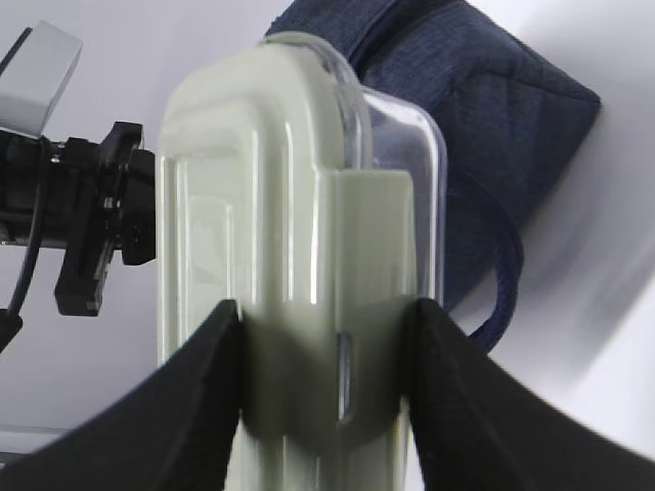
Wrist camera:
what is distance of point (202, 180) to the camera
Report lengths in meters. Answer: 0.131 m
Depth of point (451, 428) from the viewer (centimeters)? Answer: 8.1 cm
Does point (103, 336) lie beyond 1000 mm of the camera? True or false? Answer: False
